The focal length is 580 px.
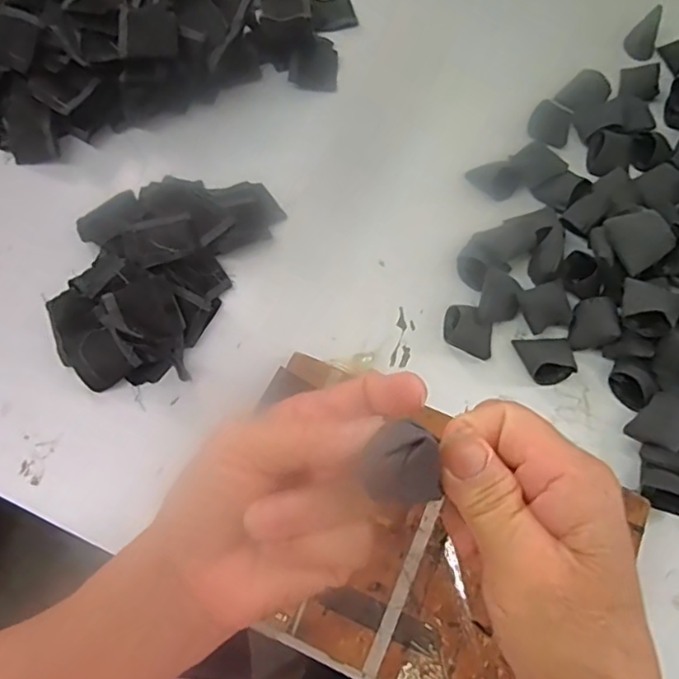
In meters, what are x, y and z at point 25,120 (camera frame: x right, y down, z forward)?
(-0.289, -0.201, 0.536)

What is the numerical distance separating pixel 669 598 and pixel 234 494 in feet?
1.125

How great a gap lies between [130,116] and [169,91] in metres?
0.044

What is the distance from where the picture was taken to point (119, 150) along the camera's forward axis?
1.822 ft

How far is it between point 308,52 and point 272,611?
1.710 ft

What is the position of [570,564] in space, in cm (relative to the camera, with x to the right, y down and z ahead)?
(7.0, 6.8, 17.7)

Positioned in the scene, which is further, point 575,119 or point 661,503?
point 575,119

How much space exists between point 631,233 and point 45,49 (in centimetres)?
51.1

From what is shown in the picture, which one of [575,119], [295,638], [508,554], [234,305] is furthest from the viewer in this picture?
[575,119]

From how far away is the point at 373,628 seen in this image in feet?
1.242

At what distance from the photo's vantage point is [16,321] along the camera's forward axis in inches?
19.03

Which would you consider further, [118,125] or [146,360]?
[118,125]

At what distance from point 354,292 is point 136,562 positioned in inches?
12.08

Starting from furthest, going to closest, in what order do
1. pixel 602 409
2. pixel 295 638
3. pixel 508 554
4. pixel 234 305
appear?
pixel 234 305
pixel 602 409
pixel 295 638
pixel 508 554

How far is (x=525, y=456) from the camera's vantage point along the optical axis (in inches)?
7.80

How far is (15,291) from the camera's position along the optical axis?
500mm

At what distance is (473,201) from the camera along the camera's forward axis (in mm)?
515

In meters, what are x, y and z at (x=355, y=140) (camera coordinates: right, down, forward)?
(0.015, -0.187, 0.549)

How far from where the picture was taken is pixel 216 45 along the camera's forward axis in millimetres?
510

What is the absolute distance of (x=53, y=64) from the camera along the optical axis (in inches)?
20.31

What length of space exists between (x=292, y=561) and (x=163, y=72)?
0.467 m

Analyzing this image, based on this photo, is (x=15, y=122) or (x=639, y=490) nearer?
(x=639, y=490)

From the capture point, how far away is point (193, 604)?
0.682 feet
